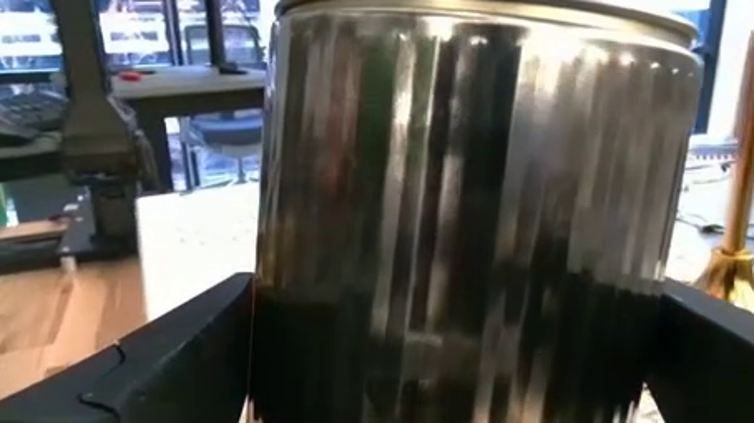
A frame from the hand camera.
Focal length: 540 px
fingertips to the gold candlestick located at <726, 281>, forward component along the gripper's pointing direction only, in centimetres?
5.5

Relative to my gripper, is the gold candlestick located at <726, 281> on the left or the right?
right

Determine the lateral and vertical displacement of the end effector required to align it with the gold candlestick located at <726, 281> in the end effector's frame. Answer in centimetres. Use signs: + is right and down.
(9.3, 2.8)

